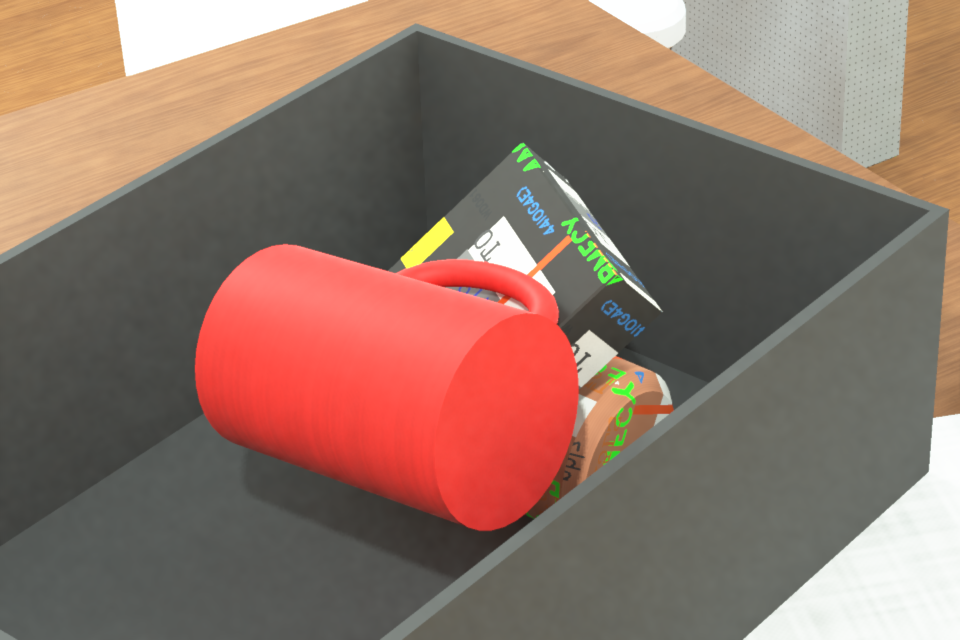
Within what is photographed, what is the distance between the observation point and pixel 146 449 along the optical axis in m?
1.028

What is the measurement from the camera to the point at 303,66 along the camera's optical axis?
4.314 feet

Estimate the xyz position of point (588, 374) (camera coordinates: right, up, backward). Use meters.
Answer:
(0.039, -0.020, -0.914)

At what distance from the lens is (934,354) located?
0.971 metres

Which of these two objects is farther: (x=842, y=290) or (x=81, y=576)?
(x=81, y=576)

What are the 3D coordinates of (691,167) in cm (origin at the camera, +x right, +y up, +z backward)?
(8.3, 6.0, -100.7)

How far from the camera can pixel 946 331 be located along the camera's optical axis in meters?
1.089

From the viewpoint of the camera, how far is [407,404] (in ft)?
2.684

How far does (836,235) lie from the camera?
97.3 cm

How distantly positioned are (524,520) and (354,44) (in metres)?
0.424

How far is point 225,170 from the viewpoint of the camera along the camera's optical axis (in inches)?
39.74

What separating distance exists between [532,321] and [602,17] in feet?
1.774

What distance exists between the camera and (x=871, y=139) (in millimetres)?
2670

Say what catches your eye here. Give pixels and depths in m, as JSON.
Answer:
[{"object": "mug", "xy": [394, 379], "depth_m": 0.823}]

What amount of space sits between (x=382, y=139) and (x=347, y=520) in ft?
0.596

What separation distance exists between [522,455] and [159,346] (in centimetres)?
22.0

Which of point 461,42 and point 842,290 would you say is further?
point 461,42

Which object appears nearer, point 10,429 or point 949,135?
point 10,429
